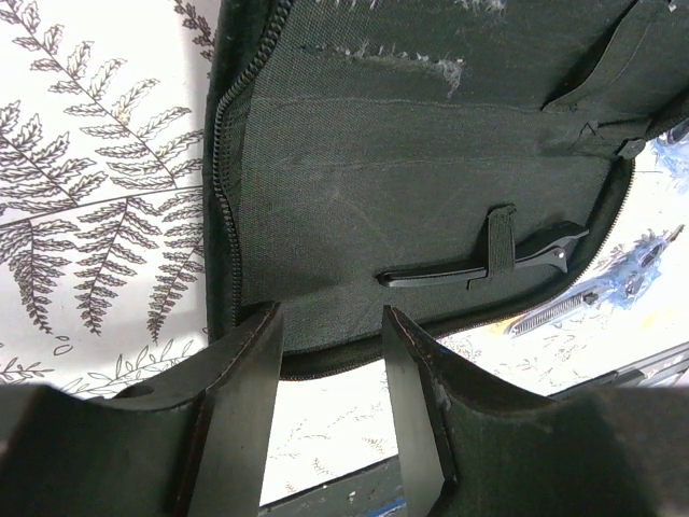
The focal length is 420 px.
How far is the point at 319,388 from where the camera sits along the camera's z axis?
199mm

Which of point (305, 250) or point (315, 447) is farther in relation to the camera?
point (315, 447)

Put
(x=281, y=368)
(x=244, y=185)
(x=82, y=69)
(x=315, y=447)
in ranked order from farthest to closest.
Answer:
(x=315, y=447), (x=281, y=368), (x=244, y=185), (x=82, y=69)

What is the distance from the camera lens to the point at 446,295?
0.641 feet

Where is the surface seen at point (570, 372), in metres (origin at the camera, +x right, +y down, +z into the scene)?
(0.210, 0.098, 0.375)

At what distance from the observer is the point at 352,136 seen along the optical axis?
130mm

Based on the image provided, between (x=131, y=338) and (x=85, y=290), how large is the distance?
2.4 centimetres

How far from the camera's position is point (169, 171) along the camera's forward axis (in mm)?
114

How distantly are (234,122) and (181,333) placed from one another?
0.07 m

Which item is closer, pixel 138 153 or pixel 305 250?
pixel 138 153

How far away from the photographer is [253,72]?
10.0cm

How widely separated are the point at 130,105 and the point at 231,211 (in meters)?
0.04

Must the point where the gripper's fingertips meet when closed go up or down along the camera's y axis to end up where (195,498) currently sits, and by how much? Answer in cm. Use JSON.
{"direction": "down", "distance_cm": 1.8}

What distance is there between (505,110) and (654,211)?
206 millimetres

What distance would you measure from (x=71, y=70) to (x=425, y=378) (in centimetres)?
10.0

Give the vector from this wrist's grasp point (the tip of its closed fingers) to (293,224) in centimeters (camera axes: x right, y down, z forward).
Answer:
(-1.2, -3.0, -1.3)

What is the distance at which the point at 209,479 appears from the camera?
0.214 ft

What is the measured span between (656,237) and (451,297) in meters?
0.22

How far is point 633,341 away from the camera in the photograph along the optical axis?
42.9 centimetres

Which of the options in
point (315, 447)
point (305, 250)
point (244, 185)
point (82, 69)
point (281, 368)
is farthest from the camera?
point (315, 447)

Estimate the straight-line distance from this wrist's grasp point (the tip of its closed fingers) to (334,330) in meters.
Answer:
0.02

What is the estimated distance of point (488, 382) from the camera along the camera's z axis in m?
0.08

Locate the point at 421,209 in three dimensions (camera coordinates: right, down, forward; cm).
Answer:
(3.3, -2.0, 16.2)

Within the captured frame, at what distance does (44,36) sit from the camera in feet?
0.28

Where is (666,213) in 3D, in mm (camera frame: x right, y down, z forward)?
(237, -35, 298)

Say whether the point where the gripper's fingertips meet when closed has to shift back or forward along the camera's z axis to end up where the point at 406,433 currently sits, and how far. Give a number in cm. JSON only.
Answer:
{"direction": "back", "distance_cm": 5.3}

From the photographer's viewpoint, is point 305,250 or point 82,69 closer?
point 82,69
